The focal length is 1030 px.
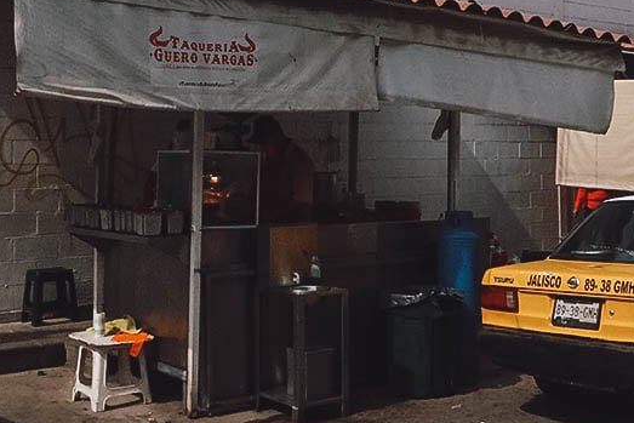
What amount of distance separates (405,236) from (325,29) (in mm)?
1929

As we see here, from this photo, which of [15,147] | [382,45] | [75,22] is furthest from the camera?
[15,147]

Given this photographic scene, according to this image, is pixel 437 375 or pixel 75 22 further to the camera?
pixel 437 375

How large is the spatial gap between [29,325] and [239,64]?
361 cm

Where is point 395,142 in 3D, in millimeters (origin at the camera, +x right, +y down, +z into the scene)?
(918, -808, 11907)

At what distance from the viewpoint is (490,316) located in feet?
22.9

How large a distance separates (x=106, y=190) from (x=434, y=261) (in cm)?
282

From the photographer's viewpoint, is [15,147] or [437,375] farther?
[15,147]

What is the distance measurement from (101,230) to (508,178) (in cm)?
678

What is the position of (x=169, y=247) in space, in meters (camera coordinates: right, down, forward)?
(-1.02, 0.25, 7.20)

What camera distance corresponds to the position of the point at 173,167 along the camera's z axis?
7518 mm

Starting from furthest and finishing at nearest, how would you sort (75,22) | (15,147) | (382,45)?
(15,147) → (382,45) → (75,22)

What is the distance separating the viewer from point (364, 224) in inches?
309

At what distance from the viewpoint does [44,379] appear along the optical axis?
8251mm

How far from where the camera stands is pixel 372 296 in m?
7.93

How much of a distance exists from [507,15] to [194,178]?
2.93 meters

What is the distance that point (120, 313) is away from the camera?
804cm

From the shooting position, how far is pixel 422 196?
1220cm

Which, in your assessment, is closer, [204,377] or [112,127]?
[204,377]

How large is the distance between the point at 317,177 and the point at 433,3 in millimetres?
2754

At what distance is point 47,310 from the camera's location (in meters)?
9.22

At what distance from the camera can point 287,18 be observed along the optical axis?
6.95m

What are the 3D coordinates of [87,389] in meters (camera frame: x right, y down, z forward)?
(-1.63, 1.26, 7.52)
